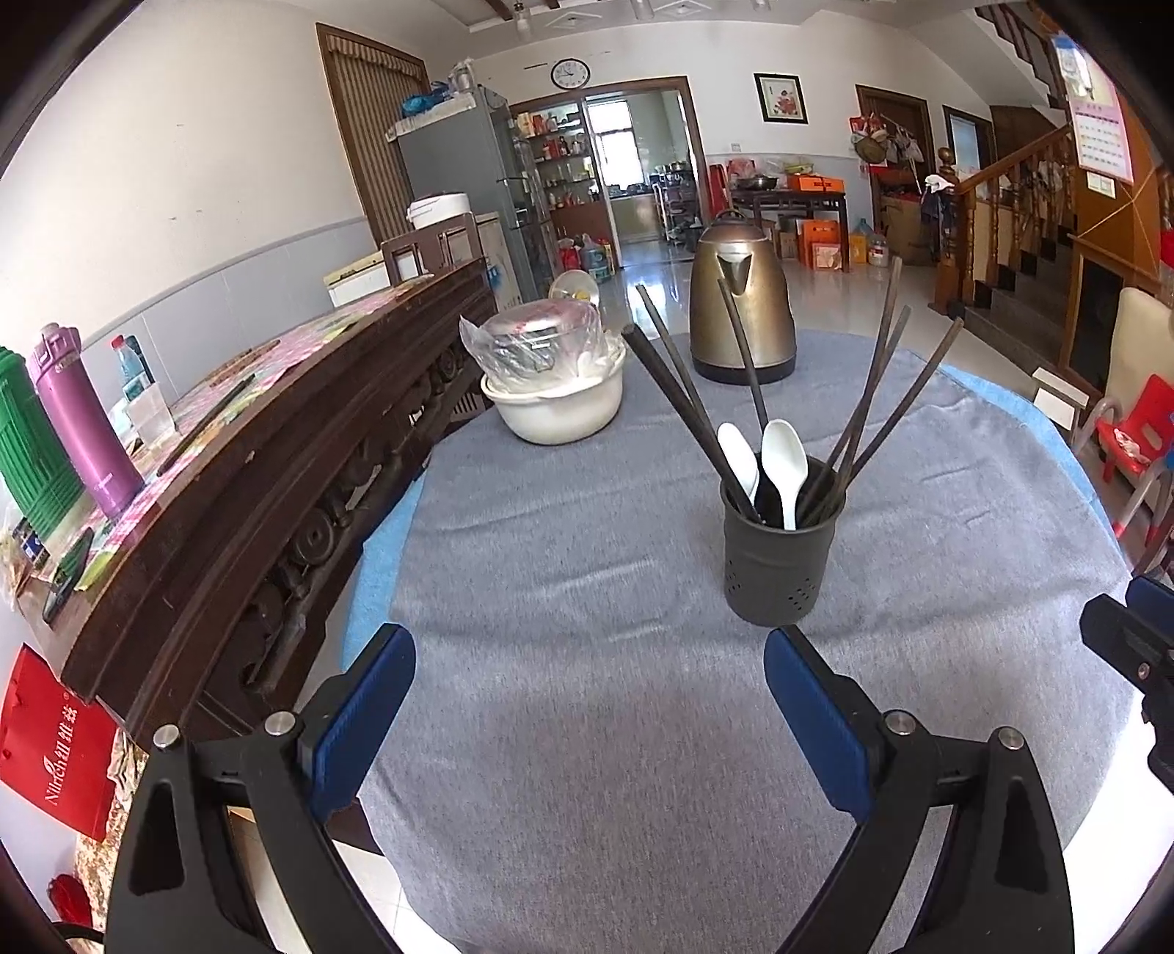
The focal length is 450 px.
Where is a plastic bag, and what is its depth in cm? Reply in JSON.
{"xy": [548, 346], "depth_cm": 46.2}
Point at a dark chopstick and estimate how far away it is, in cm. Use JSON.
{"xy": [633, 336], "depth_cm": 16.3}
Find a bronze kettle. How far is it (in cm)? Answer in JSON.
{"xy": [735, 249], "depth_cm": 47.7}
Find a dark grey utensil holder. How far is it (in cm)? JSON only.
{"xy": [772, 568], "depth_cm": 26.1}
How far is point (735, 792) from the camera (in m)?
0.216
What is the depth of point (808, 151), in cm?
305.7
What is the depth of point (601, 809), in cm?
22.6
